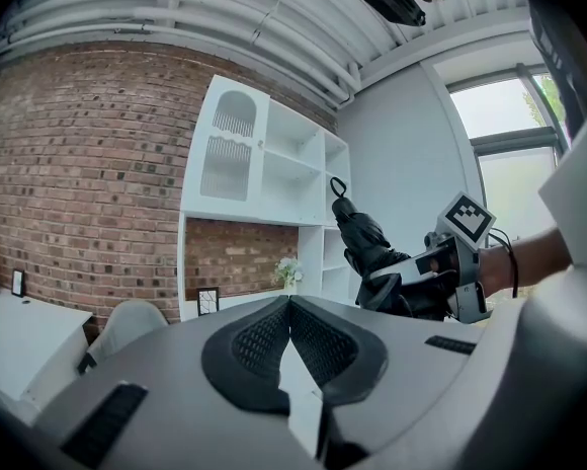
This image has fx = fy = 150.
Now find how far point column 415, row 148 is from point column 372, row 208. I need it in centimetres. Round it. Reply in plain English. It's about 58 centimeters.
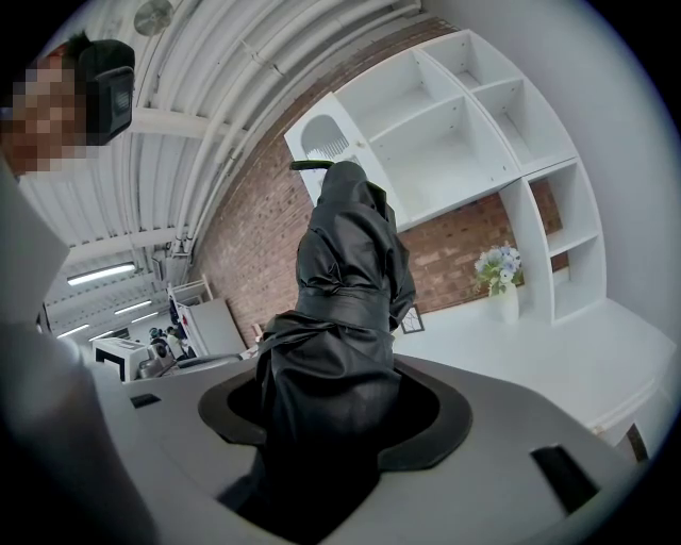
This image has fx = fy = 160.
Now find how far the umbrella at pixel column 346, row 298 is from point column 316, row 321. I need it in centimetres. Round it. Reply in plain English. It's about 2 centimeters.
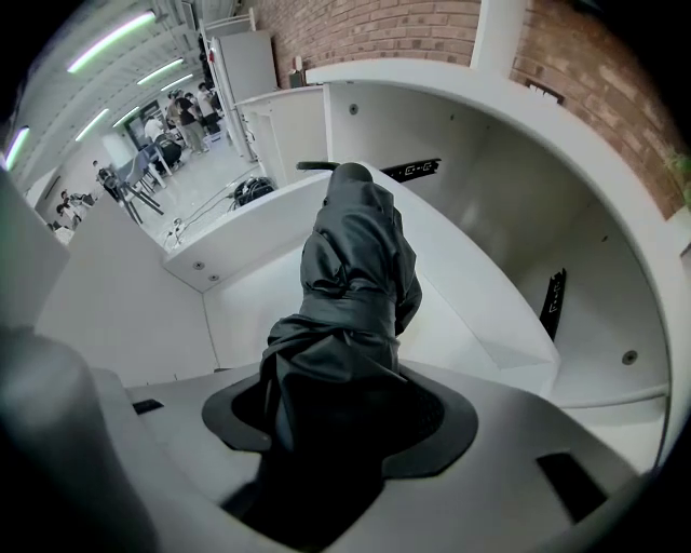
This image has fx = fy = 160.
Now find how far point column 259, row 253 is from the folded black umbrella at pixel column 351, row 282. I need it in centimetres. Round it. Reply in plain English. It's about 17 centimeters.
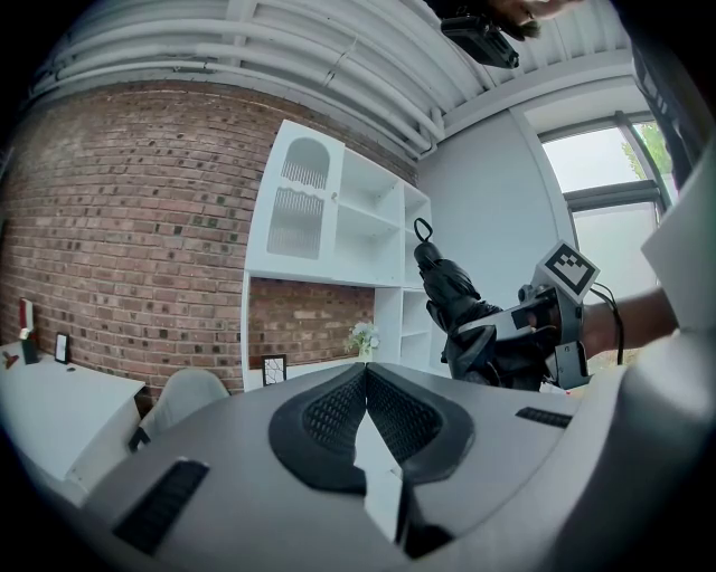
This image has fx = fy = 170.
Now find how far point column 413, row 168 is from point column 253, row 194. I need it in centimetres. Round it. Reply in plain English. It's about 155 centimeters.
